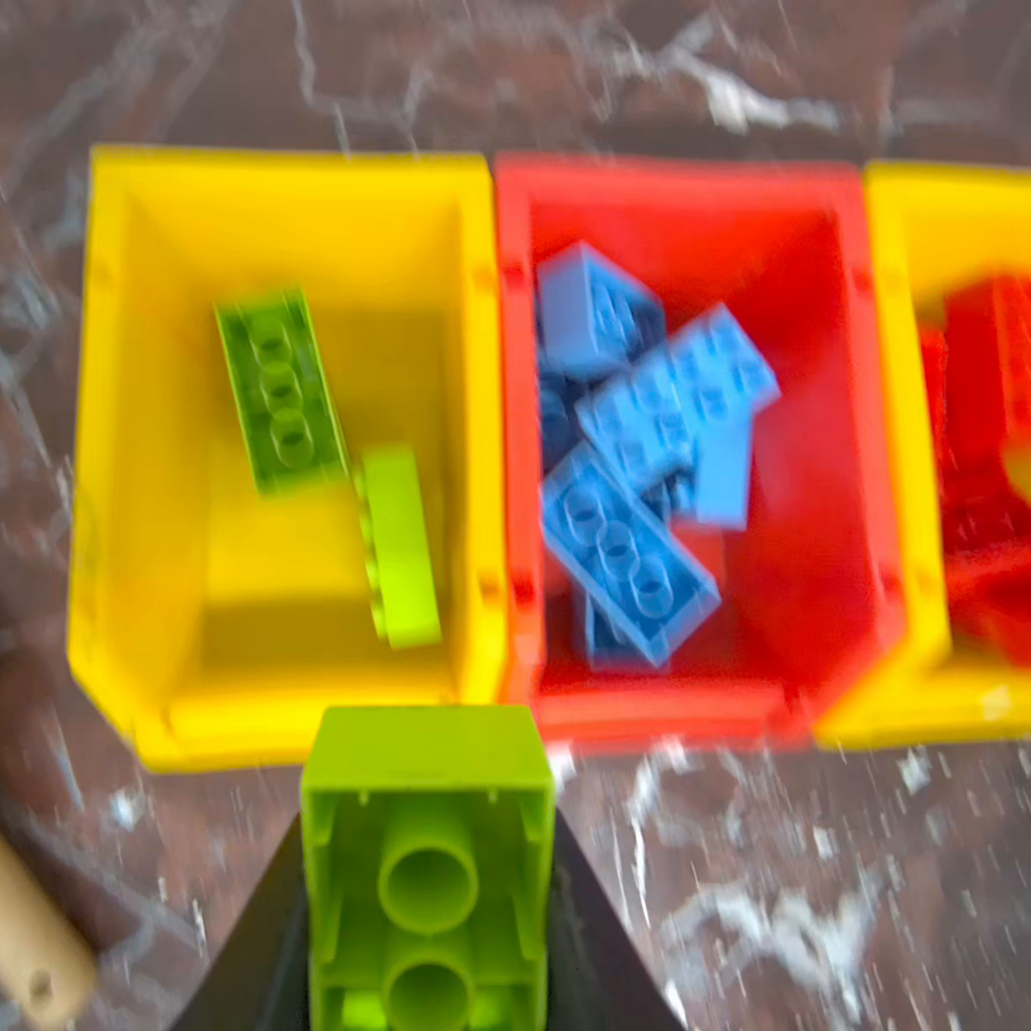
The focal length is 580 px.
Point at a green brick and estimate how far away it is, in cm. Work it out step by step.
Location: (424, 785)
Edges: (305, 868), (551, 868)
Apparent size = 551 - 305 = 246 px
Real size ≈ 2.9 cm
Distance from the camera = focal length * real size / apparent size = 580 * 2.9 / 246 = 6.8 cm
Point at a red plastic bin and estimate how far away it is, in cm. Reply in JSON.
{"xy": [751, 238], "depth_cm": 20.3}
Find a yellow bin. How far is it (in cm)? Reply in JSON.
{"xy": [218, 613], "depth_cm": 23.6}
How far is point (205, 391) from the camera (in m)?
0.237
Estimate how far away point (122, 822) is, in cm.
23.0
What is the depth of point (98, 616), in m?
0.161
